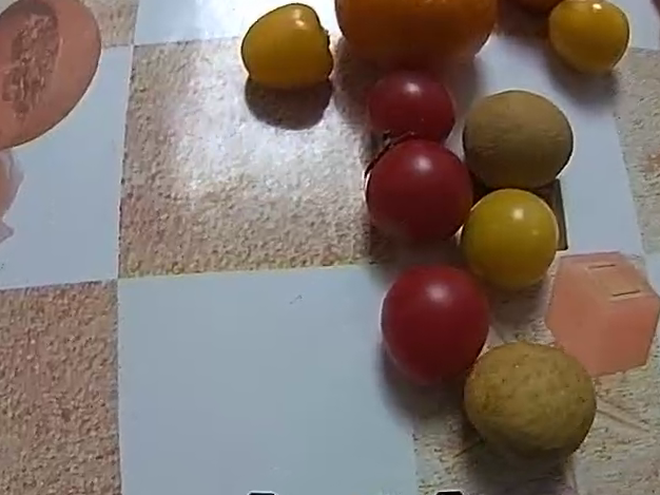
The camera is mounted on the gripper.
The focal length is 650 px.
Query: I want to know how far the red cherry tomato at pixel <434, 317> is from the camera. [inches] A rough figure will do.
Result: ~5 inches
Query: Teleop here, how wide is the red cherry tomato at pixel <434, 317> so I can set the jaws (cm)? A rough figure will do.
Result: ~2 centimeters
